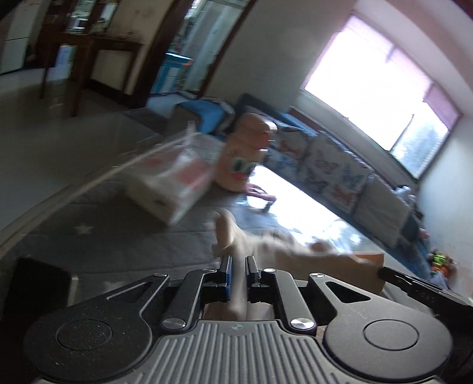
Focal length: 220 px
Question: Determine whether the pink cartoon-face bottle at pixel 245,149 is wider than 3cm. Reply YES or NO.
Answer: YES

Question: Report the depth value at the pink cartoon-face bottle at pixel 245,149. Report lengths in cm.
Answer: 39.0cm

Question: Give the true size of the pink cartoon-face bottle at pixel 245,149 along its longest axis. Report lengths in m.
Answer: 0.157m

